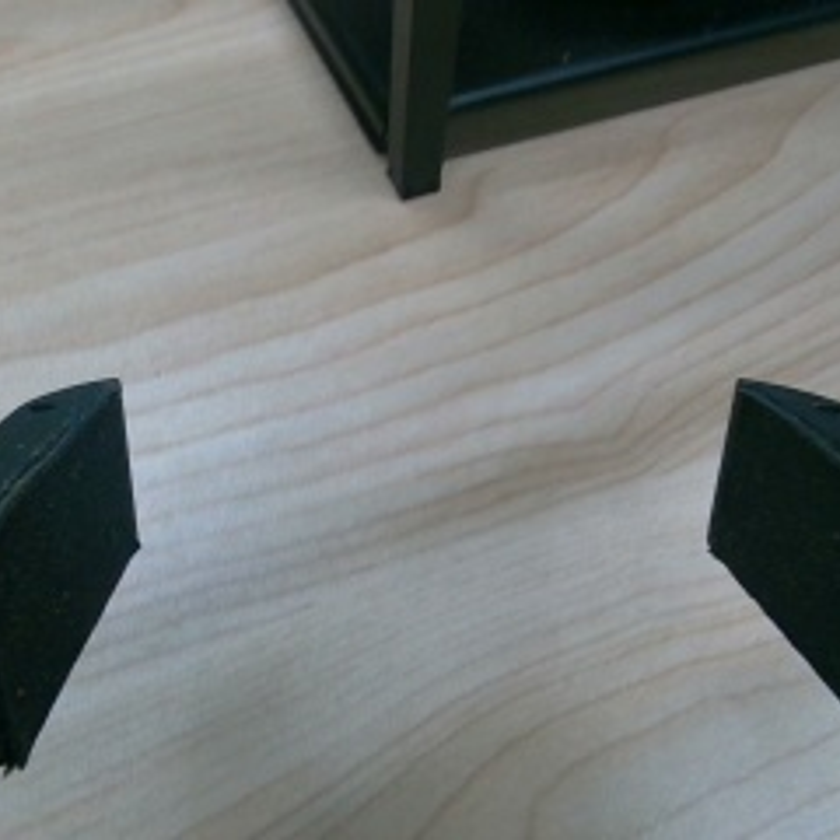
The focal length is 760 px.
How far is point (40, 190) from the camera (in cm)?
17.7
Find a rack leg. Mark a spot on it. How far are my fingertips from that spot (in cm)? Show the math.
Where the fingertips would meet: pixel (431, 434), depth ≈ 11.2 cm
Rack leg: pixel (425, 96), depth ≈ 15.3 cm
Ahead = object depth - fingertip depth = 15.3 - 11.2 = 4.1 cm
Right of the fingertips ≈ 0.3 cm
Down from the fingertips ≈ -6.8 cm
Straight-line distance = √(ahead² + right² + down²) = √(4.1² + 0.3² + (-6.8)²) = 7.9 cm
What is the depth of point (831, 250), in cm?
17.0
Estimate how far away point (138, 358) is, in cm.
15.2
